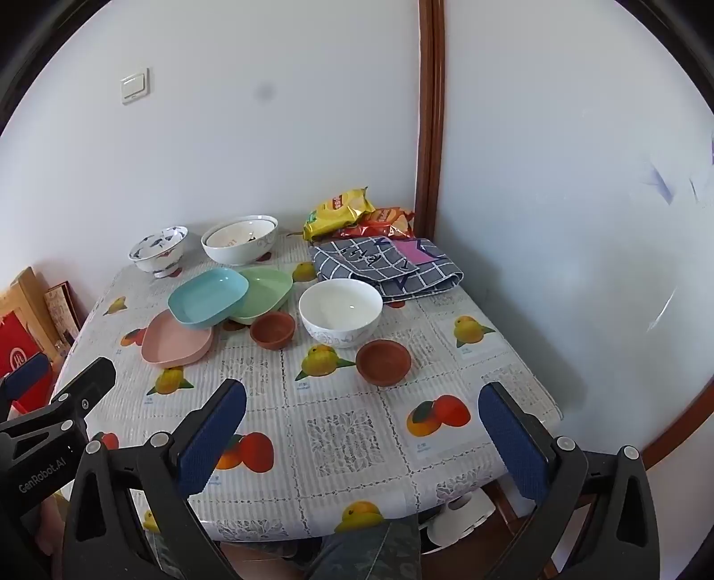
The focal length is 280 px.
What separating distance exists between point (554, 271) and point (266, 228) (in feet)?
2.183

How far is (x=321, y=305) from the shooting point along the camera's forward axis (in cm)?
43.1

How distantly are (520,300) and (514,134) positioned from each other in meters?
0.353

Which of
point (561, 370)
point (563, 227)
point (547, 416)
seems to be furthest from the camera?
point (561, 370)

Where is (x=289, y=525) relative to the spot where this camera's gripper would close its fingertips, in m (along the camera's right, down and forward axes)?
(-0.076, 0.191, 0.079)

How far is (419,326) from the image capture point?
446 mm

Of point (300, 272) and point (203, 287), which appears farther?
point (300, 272)

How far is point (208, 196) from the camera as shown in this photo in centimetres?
62.4

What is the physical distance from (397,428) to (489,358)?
0.185 metres

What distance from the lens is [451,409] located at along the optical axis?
0.324 m

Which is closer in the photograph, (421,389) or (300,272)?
(421,389)

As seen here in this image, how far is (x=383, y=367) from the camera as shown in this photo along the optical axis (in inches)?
14.02

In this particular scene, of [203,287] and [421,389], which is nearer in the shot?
[421,389]

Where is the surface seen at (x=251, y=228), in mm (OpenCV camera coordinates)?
(-296, -204, 673)

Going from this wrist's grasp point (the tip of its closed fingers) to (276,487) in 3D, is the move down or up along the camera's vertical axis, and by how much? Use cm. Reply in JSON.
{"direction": "down", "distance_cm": 16.3}

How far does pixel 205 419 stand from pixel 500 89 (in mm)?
685

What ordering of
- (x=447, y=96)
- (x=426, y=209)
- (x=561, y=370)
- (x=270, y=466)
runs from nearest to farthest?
(x=270, y=466) < (x=561, y=370) < (x=447, y=96) < (x=426, y=209)

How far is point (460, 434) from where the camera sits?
29.4cm

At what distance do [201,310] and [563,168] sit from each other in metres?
0.682

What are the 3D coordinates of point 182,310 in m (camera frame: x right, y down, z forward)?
(-0.317, 0.010, 0.409)

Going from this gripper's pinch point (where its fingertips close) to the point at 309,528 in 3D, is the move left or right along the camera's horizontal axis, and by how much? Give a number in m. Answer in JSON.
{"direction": "left", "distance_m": 0.057}

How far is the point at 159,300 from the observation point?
0.488 meters

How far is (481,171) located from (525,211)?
16.3cm

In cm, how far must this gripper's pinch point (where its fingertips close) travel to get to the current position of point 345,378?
24.2

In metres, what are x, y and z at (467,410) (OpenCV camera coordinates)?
(0.136, 0.137, 0.320)

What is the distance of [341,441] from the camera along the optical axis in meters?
0.291

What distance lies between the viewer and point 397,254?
55.5 centimetres
